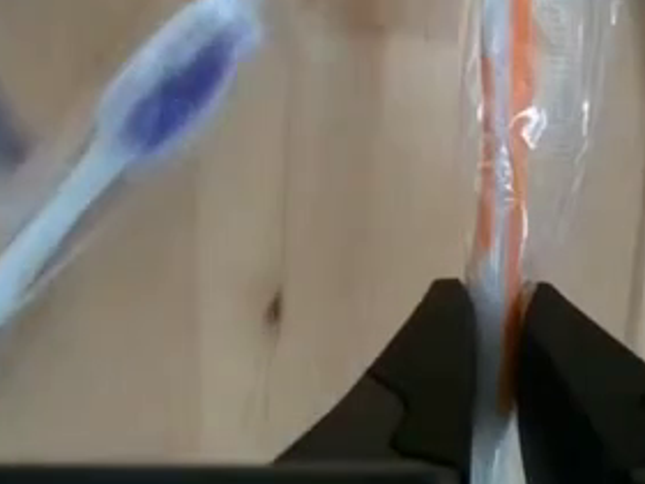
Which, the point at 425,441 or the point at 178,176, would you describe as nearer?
the point at 425,441

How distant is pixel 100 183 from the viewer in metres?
0.13

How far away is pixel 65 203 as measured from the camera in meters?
0.13

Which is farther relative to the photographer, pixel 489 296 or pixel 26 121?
pixel 26 121

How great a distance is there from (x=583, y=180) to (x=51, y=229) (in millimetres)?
96

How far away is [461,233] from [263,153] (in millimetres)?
40

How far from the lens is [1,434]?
134 mm

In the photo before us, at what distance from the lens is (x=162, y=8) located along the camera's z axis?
0.402ft

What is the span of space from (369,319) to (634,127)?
65 millimetres

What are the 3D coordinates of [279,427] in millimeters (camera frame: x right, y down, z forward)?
(-7, 34, 143)

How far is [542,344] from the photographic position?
0.269ft

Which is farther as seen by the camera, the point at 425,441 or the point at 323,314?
the point at 323,314

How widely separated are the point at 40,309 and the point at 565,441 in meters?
0.09

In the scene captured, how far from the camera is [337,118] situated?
0.432 ft

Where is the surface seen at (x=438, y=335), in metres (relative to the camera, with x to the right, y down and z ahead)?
(0.014, 0.011, 0.086)

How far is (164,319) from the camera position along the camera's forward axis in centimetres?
13.5

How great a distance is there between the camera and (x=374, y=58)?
0.13 m
